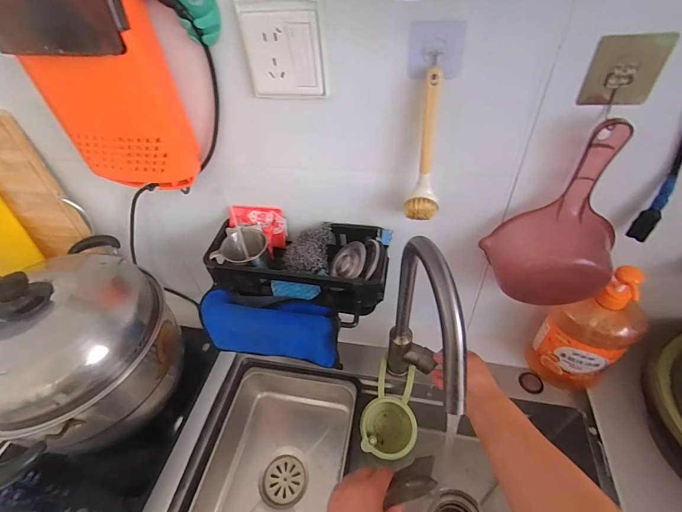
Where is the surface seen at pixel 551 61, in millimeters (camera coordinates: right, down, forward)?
(217, -201, 361)

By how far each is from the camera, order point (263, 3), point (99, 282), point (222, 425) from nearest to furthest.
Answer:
point (263, 3), point (99, 282), point (222, 425)

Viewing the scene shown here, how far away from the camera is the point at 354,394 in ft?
2.209

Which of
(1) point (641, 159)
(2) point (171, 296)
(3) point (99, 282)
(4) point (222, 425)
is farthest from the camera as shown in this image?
(2) point (171, 296)

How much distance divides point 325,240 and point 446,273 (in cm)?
26.8

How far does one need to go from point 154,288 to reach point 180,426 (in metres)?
0.254

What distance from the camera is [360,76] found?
409 mm

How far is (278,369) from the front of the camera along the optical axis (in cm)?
72.1

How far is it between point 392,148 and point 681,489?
0.612 m

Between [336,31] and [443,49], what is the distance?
116 mm

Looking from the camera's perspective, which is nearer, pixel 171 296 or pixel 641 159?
pixel 641 159

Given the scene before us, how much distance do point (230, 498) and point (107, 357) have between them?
13.98 inches

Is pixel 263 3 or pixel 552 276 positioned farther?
pixel 552 276

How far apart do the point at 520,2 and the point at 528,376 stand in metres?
0.593

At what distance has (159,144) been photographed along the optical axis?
0.454m

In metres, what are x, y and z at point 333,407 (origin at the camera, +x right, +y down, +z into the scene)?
(-0.015, 0.315, 0.729)

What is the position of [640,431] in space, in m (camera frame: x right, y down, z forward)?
(0.459, 0.269, 0.537)

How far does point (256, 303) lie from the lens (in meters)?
0.535

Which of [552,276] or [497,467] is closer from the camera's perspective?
[497,467]

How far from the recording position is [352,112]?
0.439 meters

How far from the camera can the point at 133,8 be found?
14.55 inches

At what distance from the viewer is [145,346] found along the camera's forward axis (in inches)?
20.10

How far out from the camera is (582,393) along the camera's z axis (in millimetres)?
638
